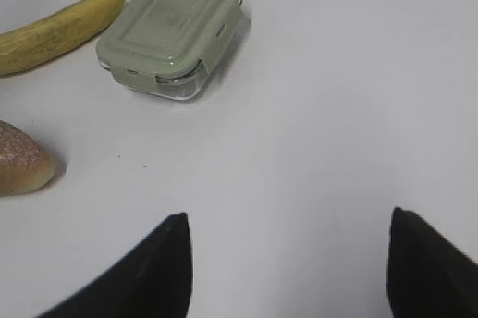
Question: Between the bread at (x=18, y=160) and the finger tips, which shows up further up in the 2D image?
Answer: The bread at (x=18, y=160)

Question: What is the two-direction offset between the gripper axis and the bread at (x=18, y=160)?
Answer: Left by 21.0 cm; down by 8.5 cm

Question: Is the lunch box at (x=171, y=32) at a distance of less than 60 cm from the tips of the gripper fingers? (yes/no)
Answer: Yes

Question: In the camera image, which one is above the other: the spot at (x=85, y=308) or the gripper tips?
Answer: The gripper tips

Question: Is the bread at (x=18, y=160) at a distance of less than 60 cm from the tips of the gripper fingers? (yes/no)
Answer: Yes

